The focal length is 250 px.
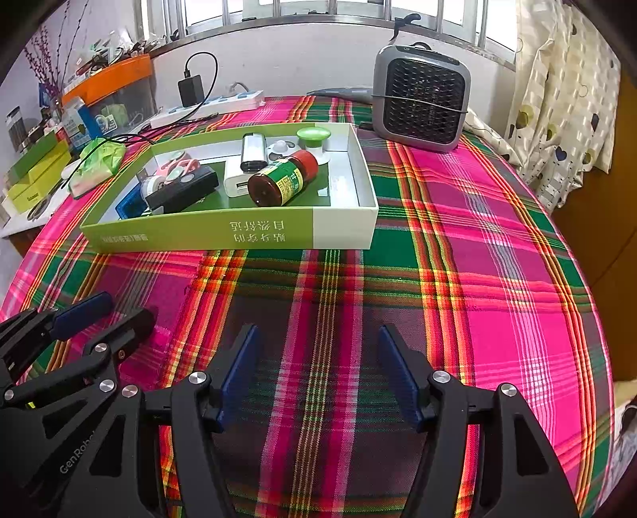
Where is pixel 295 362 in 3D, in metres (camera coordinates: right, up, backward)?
(-0.011, -0.047, -0.115)

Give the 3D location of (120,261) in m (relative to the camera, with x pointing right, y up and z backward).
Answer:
(-0.162, 0.005, -0.155)

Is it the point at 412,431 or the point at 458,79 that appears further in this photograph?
the point at 458,79

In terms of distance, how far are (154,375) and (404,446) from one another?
135mm

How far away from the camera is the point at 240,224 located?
0.457 feet

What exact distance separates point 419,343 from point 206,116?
1.654 ft

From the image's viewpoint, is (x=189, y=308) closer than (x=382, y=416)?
No

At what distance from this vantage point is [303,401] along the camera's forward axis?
4.05 inches

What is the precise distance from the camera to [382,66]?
198 mm

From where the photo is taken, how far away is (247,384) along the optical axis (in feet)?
0.298

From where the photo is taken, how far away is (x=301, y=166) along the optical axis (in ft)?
0.578

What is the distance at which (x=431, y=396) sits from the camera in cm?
6.8

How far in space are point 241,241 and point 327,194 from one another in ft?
0.274

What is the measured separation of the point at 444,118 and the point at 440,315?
23.3cm

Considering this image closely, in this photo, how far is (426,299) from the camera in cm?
13.5

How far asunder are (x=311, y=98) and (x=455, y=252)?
0.440 meters

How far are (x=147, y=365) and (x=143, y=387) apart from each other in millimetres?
14

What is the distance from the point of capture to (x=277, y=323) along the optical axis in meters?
0.128

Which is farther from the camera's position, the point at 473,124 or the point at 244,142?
the point at 473,124

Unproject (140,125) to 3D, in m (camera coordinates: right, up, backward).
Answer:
(-0.492, 0.398, -0.464)

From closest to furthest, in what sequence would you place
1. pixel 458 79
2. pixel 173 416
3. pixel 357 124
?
pixel 173 416 → pixel 458 79 → pixel 357 124

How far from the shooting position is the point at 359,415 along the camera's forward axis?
98 mm

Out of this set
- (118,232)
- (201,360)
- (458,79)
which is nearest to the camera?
(201,360)
